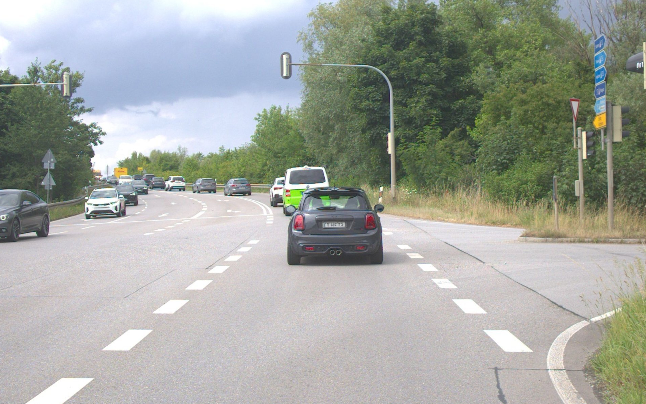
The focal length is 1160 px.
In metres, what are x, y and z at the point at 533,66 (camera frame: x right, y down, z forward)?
(10.41, -6.60, 57.29)

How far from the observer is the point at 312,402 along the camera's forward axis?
8.27m

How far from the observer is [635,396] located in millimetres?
7878

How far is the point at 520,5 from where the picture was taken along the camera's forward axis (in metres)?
70.5

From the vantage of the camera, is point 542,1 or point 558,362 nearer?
point 558,362

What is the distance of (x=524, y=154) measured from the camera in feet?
139

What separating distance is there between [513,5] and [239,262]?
5361cm

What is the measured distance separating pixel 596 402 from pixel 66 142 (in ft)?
238

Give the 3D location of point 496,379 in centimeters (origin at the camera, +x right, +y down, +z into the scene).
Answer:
(137, 140, 921)

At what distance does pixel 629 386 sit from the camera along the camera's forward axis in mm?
8363

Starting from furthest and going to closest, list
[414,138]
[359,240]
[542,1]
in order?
1. [542,1]
2. [414,138]
3. [359,240]

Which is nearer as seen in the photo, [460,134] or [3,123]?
[460,134]

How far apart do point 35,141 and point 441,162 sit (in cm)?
3620

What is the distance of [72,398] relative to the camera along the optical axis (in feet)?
27.1

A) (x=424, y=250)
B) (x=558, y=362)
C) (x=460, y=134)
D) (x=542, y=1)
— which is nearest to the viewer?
(x=558, y=362)

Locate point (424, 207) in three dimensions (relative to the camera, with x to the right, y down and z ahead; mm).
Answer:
(3793, 195, 43315)

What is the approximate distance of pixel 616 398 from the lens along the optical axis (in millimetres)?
8351

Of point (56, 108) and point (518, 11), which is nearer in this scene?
point (518, 11)

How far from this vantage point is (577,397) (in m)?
8.43

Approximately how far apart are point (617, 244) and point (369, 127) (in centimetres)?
3498

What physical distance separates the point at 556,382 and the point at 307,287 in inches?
321

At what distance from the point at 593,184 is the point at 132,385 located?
95.2 ft

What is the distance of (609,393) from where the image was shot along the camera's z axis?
333 inches
